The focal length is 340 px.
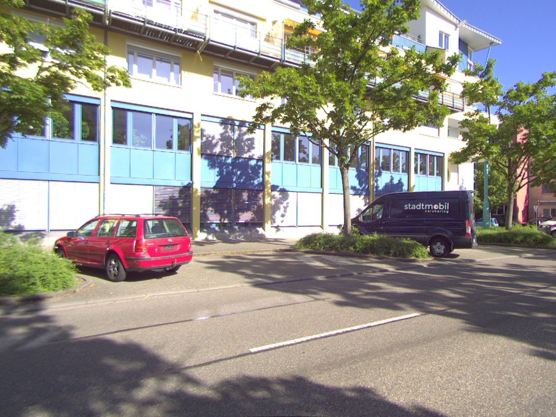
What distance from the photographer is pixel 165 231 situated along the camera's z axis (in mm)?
8174

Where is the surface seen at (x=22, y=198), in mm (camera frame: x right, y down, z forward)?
(-10008, -359, 13765)

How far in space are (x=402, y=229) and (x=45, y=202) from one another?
47.4 ft

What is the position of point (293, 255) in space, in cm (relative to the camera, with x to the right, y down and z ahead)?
(56, 156, 1188)

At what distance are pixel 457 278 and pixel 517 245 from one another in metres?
11.4

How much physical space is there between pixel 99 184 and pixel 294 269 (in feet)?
33.4

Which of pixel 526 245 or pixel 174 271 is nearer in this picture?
pixel 174 271

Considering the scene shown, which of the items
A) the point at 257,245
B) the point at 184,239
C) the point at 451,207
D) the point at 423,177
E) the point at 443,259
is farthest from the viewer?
the point at 423,177

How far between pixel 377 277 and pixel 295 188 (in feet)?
39.4

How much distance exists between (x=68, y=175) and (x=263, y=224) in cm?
931

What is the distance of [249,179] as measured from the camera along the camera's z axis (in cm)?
1873

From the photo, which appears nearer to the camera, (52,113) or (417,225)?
(52,113)

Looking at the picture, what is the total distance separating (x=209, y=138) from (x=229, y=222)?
4.91 metres

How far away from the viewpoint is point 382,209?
13971 mm

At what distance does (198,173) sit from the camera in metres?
17.2

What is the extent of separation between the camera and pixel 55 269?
22.2 ft

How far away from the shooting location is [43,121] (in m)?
8.14

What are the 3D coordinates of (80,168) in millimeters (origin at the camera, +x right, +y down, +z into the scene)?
(-8367, -1612, 14797)

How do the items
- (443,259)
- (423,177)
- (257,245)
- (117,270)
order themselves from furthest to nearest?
(423,177)
(257,245)
(443,259)
(117,270)

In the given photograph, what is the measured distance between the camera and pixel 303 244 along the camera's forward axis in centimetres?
1378

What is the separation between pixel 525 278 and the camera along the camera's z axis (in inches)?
326

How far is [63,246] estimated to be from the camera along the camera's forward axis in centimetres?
901
